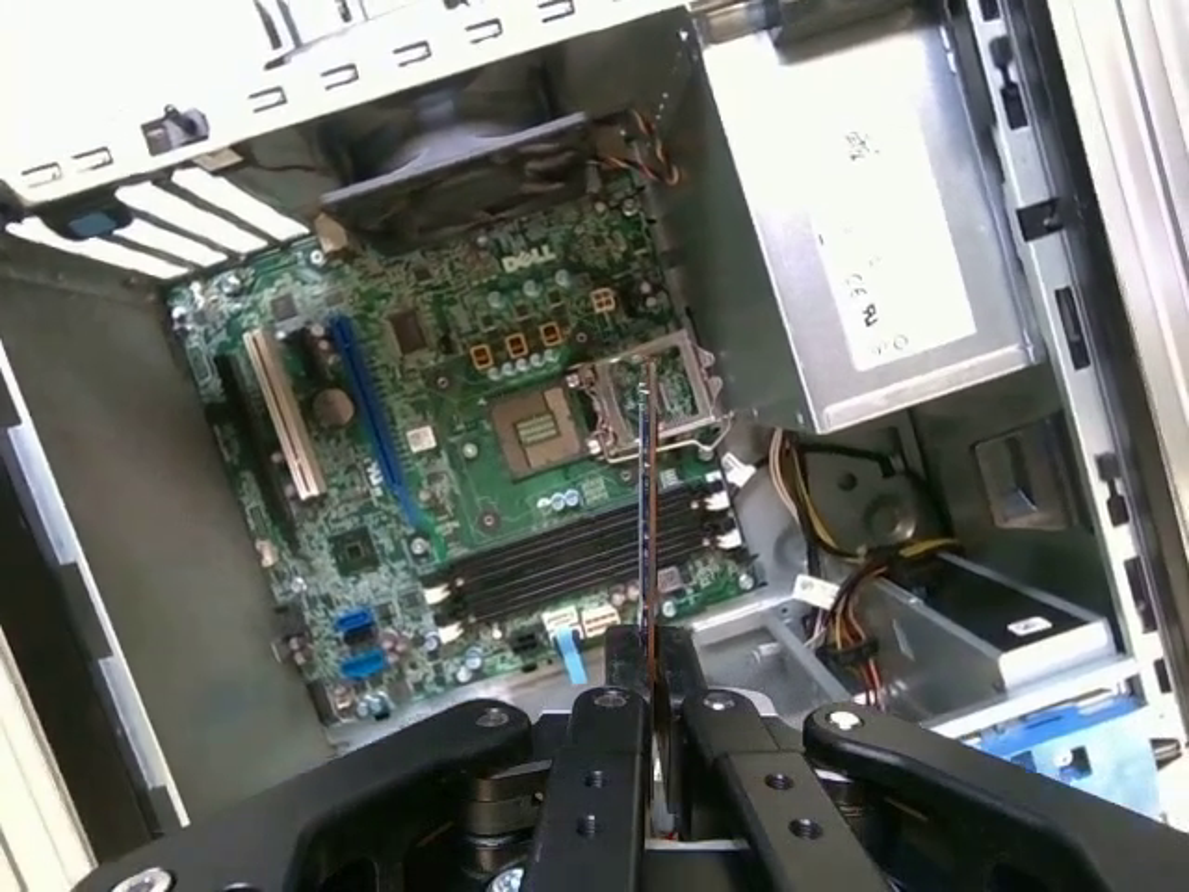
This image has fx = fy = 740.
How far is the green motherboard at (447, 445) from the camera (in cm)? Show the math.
Real span: about 24.7 cm
Endpoints: (245, 509), (710, 363)
Span in the image = sqrt((710 - 245)^2 + (509 - 363)^2) = 487 px
Depth = focal length * real span / span in the image = 740 * 24.7 / 487 = 37.5 cm
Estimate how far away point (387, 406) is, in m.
0.375
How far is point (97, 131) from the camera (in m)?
0.210
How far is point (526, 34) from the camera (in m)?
0.212
